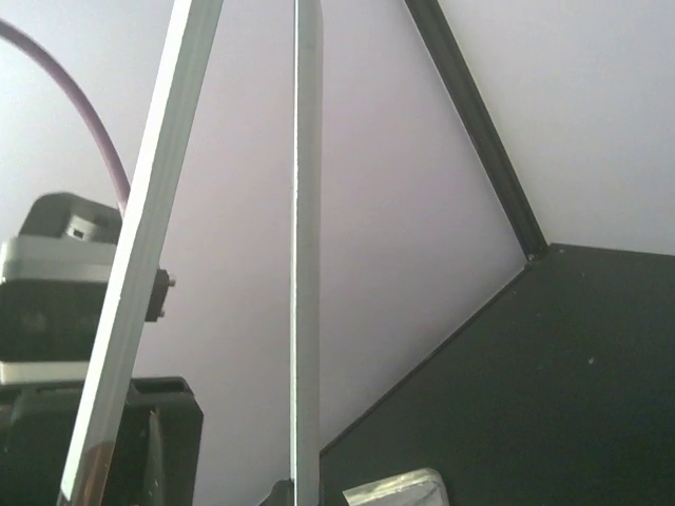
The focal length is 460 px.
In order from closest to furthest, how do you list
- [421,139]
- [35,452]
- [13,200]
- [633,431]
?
[35,452] → [633,431] → [13,200] → [421,139]

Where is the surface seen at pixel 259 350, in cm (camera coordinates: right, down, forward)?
(-11.2, 14.0, 64.8)

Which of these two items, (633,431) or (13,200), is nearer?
(633,431)

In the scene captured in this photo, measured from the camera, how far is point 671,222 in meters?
0.61

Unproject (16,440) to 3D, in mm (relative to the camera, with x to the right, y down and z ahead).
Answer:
(-101, 59, 134)

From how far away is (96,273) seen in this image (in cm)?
15.6

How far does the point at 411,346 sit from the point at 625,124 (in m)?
0.42

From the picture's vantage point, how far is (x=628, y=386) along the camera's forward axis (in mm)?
488

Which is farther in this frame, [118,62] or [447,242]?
[447,242]

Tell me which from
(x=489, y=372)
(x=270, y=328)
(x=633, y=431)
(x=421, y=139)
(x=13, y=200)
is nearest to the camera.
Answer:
(x=633, y=431)

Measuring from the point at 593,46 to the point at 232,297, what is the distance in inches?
21.12

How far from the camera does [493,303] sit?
72.9 cm

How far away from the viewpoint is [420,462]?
0.53m

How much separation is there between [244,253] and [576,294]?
0.46m

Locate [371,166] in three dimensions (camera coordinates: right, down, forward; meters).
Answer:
(0.050, -0.130, 0.693)

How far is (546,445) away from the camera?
475 millimetres

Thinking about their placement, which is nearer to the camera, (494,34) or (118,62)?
(118,62)

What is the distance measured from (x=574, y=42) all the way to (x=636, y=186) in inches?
7.95

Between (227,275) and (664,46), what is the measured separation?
0.56 metres

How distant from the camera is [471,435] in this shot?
0.53m

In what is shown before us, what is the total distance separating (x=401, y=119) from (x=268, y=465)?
0.56m

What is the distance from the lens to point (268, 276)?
2.107 feet

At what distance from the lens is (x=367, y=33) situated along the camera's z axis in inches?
26.26
